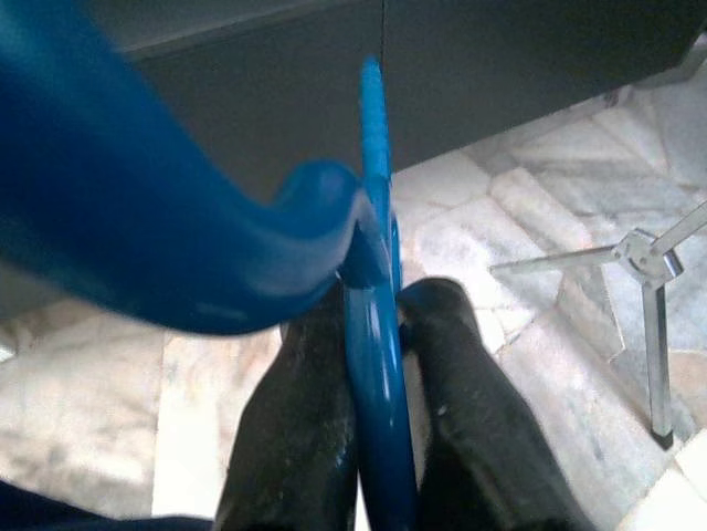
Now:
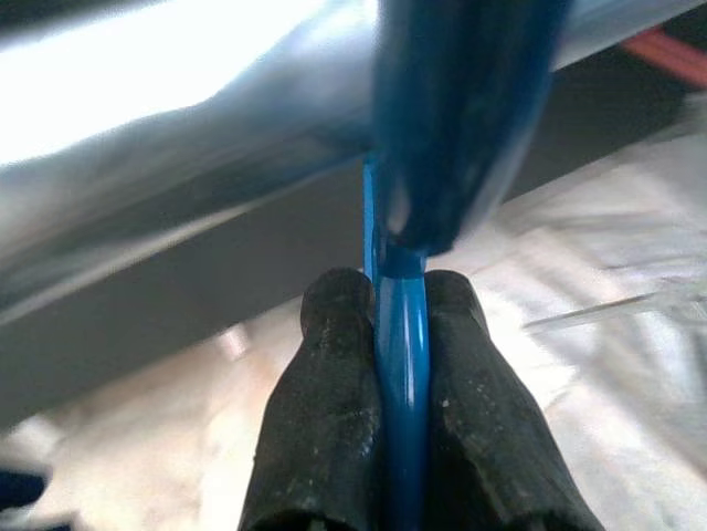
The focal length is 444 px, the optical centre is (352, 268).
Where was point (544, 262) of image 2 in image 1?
[517, 204]
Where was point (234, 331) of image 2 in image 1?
hidden
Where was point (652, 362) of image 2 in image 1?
[607, 310]
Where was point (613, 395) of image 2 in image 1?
[567, 339]
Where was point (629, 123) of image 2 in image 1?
[624, 62]
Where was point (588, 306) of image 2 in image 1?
[555, 253]
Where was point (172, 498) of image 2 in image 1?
[127, 415]
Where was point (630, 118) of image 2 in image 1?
[626, 57]
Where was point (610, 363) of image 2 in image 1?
[568, 309]
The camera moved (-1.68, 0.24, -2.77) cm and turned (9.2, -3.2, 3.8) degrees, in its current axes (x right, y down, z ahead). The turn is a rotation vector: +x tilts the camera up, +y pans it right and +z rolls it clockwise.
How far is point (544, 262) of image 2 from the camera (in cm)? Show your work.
In image 1: (517, 204)
Lens distortion: small
Corrected for the turn = (517, 204) rotated by (-9.2, 3.2, -3.8) degrees = (541, 263)
Parallax in x = 541 - 544 = -3 px, too small to triangulate
Depth by eye: about 99.3 cm
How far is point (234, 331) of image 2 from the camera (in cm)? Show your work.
In image 1: hidden, so can't triangulate
Depth by eye: about 85.1 cm
